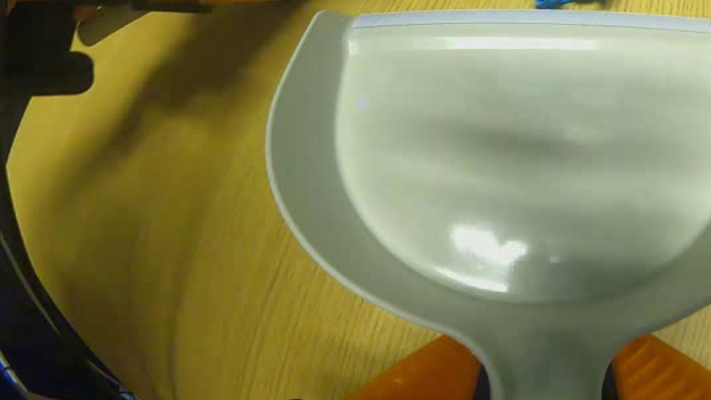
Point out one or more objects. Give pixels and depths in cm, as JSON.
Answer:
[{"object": "dustpan", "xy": [540, 153], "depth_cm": 15.2}]

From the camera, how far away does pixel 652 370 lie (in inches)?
3.44

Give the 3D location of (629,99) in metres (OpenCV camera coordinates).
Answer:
(0.109, -0.045, 0.138)

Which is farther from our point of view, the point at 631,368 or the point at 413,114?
the point at 413,114

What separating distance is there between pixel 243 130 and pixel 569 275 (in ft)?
0.648

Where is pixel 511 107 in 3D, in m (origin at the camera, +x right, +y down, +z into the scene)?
(0.063, -0.043, 0.160)

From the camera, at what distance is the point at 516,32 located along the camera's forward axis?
0.524 ft

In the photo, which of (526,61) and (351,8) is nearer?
(526,61)

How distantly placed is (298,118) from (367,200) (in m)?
0.047

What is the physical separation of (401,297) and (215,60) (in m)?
0.236

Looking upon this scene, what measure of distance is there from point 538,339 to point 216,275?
0.178 m

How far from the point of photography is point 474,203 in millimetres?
160

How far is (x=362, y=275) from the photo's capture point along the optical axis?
141 mm

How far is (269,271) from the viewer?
21.6cm

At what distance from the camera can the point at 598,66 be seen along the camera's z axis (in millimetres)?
145

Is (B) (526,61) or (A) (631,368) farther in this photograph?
(B) (526,61)

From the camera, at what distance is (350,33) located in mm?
194

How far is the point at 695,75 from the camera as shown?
0.125 meters
